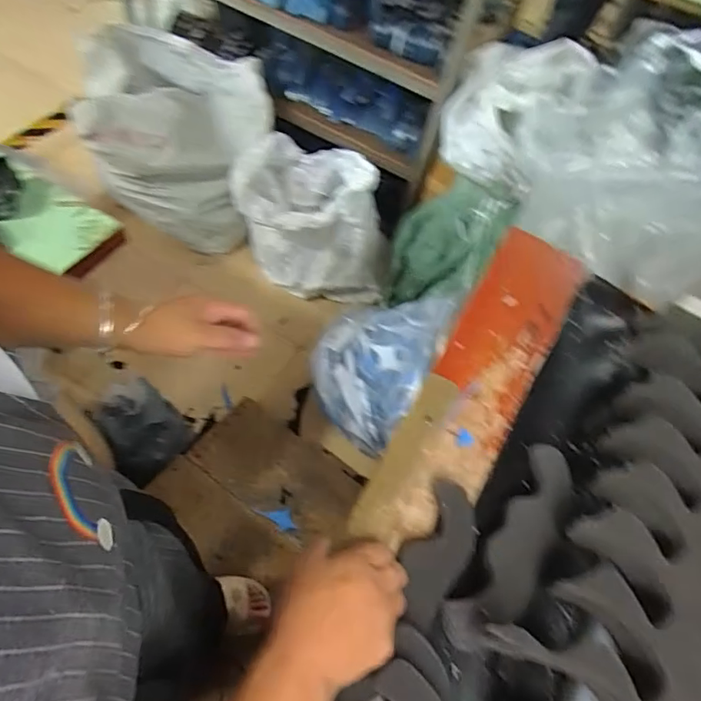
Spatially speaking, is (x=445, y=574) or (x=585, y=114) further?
(x=585, y=114)

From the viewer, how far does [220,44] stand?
1546 mm

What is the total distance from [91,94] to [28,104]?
696 millimetres

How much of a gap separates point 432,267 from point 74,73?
1.494 metres

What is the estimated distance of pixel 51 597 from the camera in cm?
22.2

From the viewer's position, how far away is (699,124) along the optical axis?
1.218m

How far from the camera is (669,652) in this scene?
40.1 cm

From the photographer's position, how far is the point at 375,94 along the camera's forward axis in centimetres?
159.9

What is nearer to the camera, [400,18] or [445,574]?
[445,574]

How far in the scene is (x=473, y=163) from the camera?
1.402 m

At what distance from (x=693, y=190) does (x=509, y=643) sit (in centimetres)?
67.9

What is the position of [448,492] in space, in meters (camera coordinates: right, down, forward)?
(0.096, 0.139, 0.507)

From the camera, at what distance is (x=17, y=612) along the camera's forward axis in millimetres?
204

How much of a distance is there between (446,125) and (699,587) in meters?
1.244

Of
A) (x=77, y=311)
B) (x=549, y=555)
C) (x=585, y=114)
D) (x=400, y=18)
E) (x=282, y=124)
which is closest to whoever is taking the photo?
(x=77, y=311)

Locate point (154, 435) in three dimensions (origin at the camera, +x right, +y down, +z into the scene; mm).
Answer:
(-525, 228, 1394)

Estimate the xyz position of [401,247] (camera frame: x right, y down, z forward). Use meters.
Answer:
(0.155, -0.314, 1.579)

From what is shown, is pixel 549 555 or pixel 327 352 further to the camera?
pixel 327 352

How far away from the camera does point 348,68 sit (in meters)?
1.550

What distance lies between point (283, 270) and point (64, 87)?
1080 mm

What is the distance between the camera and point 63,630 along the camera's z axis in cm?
22.2

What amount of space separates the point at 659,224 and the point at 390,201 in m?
1.046

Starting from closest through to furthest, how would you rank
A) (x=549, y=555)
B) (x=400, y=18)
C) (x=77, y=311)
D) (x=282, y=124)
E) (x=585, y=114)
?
(x=77, y=311), (x=549, y=555), (x=585, y=114), (x=400, y=18), (x=282, y=124)
